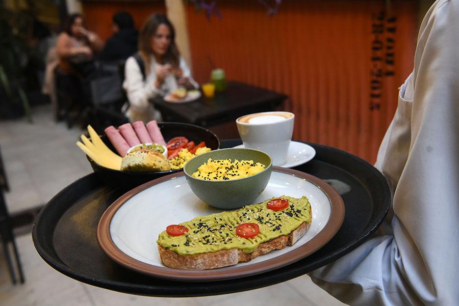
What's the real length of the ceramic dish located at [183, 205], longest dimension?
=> 0.270 m
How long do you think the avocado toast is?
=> 0.161 m
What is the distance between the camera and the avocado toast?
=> 0.724 m
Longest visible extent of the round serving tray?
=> 0.391 m
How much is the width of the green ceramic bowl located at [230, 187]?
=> 0.092 m
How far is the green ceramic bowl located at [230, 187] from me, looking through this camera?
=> 0.771 m
